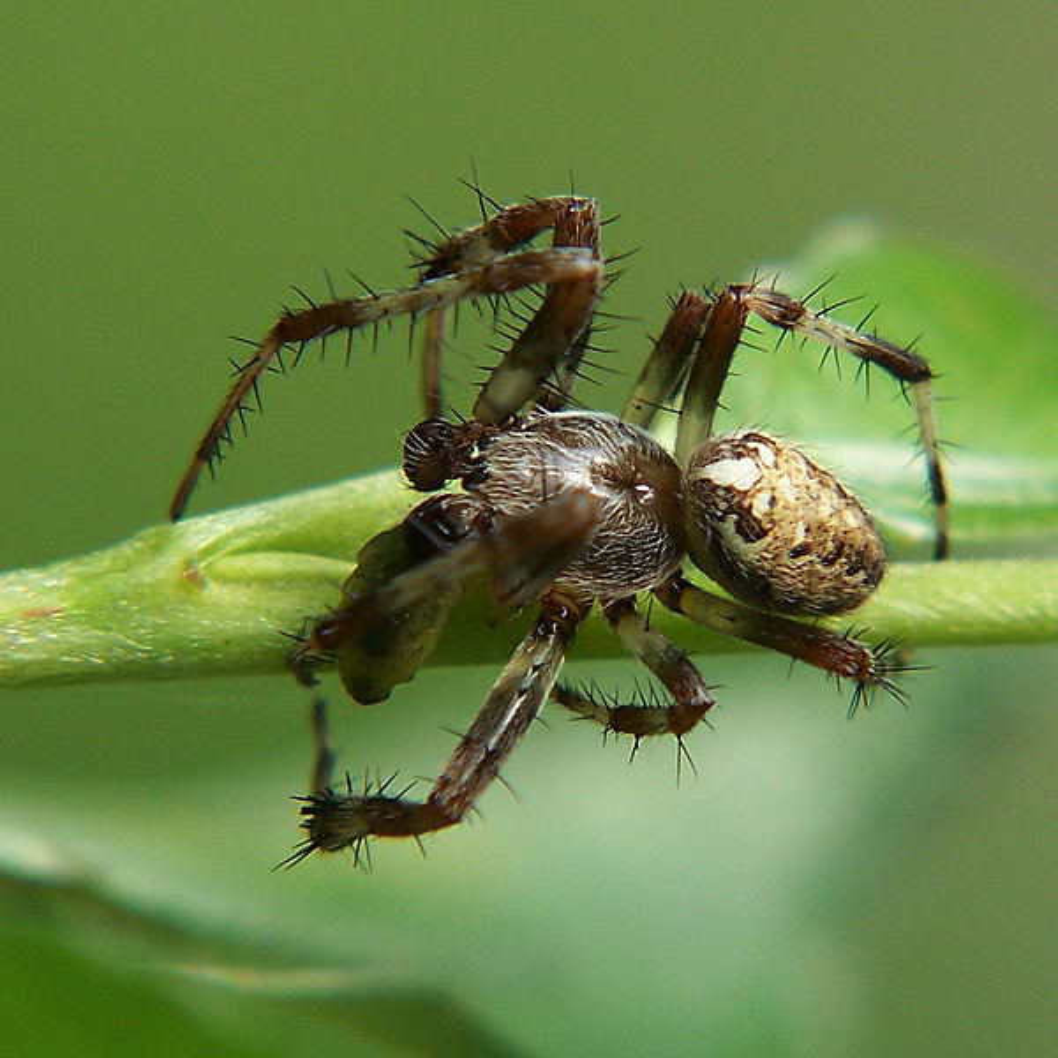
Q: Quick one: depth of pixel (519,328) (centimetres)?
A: 3.3 cm
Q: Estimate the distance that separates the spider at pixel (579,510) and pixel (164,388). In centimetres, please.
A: 1.5 cm
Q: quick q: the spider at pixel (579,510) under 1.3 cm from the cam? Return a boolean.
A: false
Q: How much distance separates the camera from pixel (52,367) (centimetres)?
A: 4.2 cm
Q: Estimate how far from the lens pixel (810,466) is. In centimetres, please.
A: 3.3 cm
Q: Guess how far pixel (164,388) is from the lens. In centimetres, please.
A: 4.3 cm
